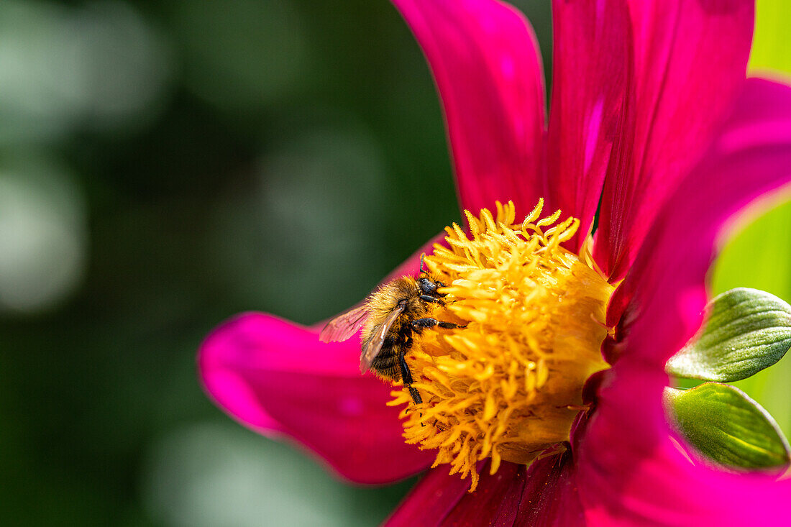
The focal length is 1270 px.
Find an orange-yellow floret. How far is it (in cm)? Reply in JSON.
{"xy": [506, 342], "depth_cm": 12.0}
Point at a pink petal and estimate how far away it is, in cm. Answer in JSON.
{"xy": [309, 392], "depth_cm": 14.2}
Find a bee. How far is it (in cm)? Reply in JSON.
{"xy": [392, 324], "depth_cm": 12.7}
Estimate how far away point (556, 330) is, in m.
0.121
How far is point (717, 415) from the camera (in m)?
0.108
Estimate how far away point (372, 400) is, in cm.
13.9
